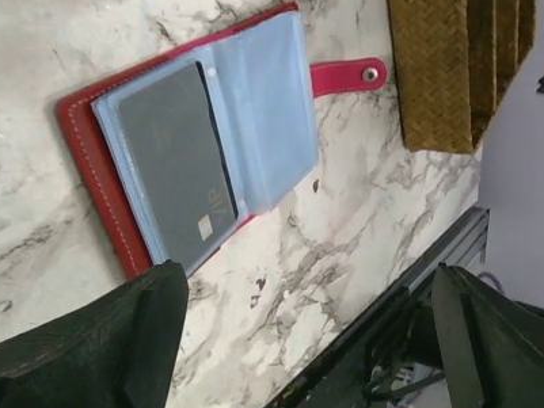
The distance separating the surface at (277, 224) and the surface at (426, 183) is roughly 27.7 cm.
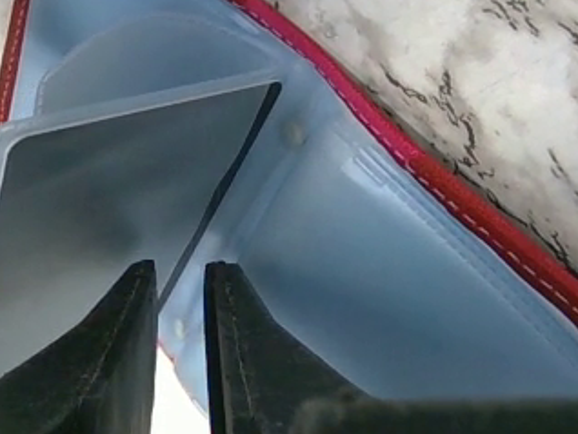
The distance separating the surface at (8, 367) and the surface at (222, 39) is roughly 7.3 cm.
